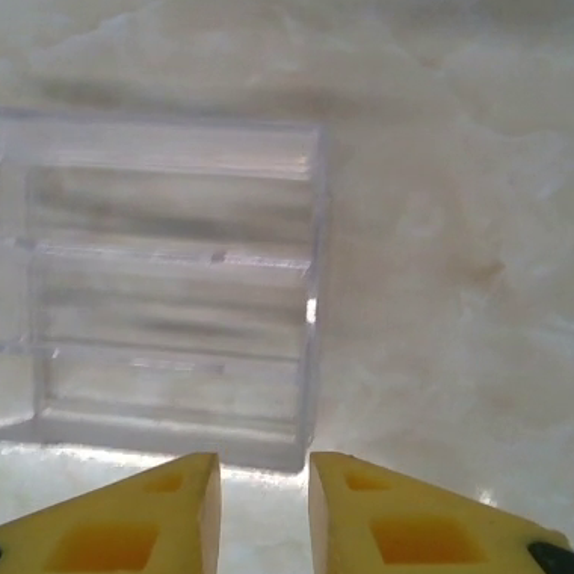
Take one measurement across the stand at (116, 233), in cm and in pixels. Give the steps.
Actual size ≈ 12.5 cm
Edges: (104, 447), (123, 117)
Apparent size = sqrt((123 - 104)^2 + (447 - 117)^2) = 331 px
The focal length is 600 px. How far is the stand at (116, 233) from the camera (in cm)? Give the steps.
Distance from the camera = focal length * actual size / apparent size = 600 * 12.5 / 331 = 22.7 cm
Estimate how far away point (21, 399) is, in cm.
22.8
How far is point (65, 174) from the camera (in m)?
0.209
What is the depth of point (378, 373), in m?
0.212
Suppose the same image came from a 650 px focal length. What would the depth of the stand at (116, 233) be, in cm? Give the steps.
Distance from the camera = focal length * actual size / apparent size = 650 * 12.5 / 331 = 24.5 cm
